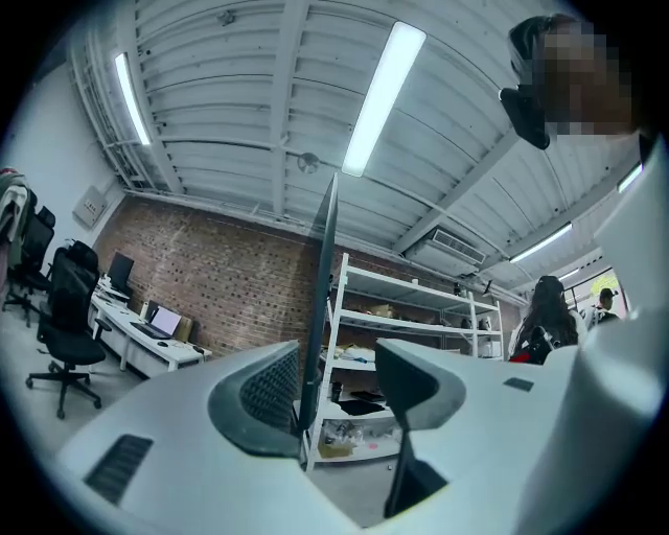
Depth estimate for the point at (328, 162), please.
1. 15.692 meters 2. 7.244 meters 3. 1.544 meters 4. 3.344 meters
3
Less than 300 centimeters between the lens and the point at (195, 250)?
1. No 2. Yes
2
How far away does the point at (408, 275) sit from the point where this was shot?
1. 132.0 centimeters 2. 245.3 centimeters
2
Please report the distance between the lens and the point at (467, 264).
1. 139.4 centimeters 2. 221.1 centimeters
2
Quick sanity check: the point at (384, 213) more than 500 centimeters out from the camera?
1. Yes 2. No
2
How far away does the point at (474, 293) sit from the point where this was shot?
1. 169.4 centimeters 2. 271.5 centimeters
2
